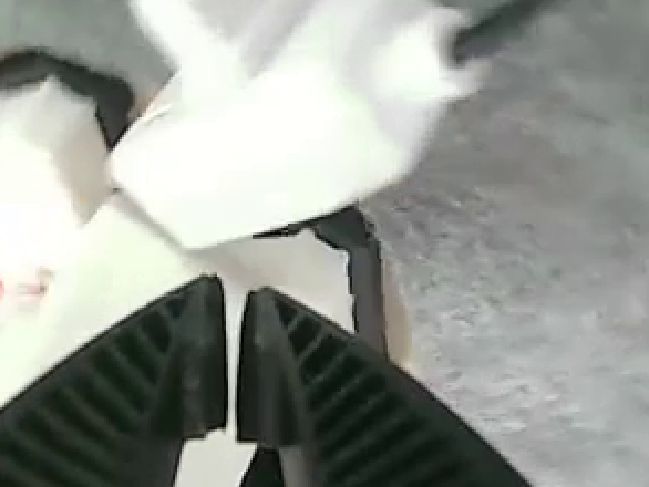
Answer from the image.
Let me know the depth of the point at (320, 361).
Roughly 11.7 centimeters.

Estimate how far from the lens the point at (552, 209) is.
It's roughly 16.1 centimeters from the lens.

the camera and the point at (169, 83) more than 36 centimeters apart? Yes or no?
no

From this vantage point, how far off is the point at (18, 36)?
Approximately 17.4 centimeters.

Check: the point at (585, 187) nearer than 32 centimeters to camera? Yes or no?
yes

